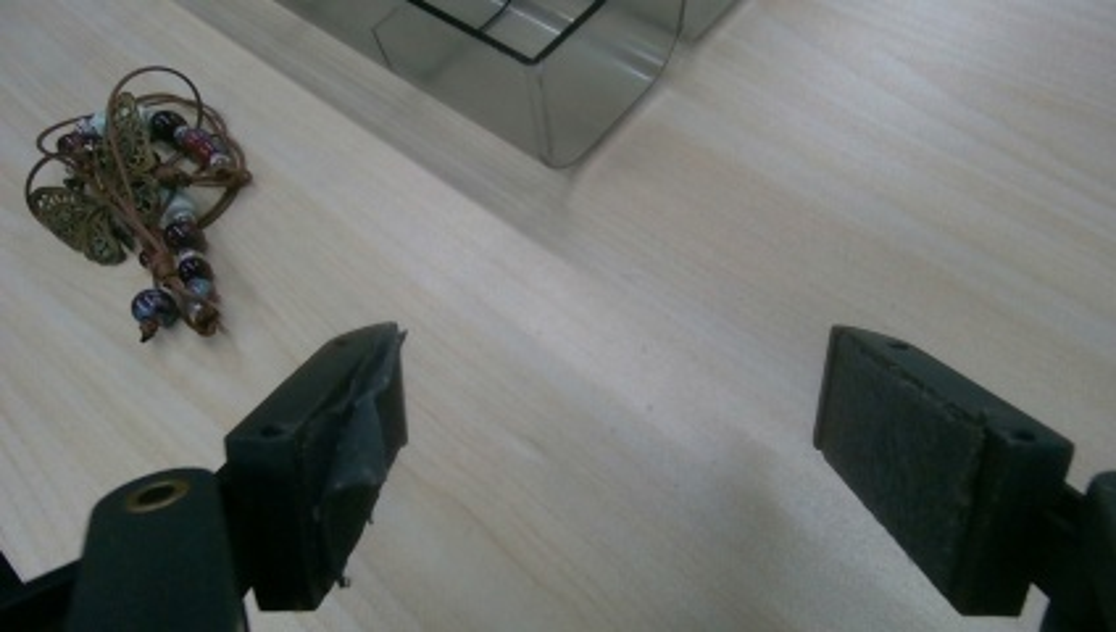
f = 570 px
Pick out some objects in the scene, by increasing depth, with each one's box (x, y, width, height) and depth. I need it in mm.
clear gray plastic container: [279, 0, 458, 166]; 125 mm
beaded cord bracelet: [24, 66, 229, 276]; 157 mm

